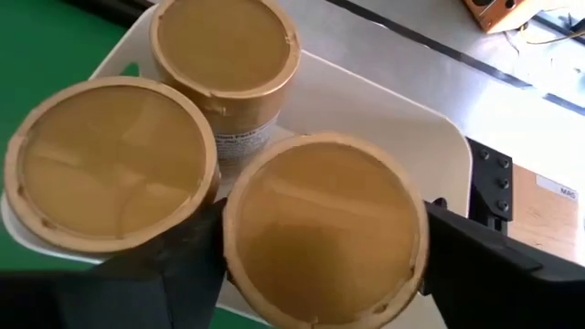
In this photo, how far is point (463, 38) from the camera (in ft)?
5.549

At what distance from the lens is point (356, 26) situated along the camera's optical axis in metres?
1.492

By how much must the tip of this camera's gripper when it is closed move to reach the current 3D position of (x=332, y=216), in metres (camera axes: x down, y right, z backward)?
(-0.003, 0.002, 0.019)

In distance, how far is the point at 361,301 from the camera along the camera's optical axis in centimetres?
8.4

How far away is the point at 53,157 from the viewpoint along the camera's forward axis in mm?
96

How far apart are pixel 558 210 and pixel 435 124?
0.610ft

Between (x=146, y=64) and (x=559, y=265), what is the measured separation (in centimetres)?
18.4

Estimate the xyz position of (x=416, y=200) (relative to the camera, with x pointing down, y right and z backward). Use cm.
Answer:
(1.1, 3.7, -8.8)

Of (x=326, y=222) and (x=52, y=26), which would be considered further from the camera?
(x=52, y=26)

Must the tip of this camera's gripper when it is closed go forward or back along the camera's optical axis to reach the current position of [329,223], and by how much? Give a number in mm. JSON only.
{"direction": "back", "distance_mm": 19}

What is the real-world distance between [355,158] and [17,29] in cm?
28.3

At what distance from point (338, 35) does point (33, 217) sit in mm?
1531

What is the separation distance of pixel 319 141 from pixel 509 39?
227.4 centimetres

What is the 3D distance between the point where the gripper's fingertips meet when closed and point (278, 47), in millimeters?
75

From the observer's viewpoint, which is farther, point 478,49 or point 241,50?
point 478,49

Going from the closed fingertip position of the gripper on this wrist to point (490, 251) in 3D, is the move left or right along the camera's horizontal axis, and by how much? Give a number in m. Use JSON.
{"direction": "right", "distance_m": 0.035}

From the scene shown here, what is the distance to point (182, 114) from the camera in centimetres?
10.8

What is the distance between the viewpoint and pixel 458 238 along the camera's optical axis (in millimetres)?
78

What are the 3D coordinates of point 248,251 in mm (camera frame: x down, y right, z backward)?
(25, -12, -85)

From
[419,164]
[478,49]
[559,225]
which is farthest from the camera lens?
[478,49]

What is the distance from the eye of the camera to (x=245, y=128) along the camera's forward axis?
0.138 meters

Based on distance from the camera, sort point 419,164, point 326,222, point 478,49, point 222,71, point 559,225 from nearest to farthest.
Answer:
point 326,222 → point 222,71 → point 419,164 → point 559,225 → point 478,49

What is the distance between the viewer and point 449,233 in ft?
0.268

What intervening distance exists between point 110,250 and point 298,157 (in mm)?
63

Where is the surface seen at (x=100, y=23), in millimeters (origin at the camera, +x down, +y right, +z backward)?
(-117, -158, -243)

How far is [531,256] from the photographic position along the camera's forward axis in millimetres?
62

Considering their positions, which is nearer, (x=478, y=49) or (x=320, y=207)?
(x=320, y=207)
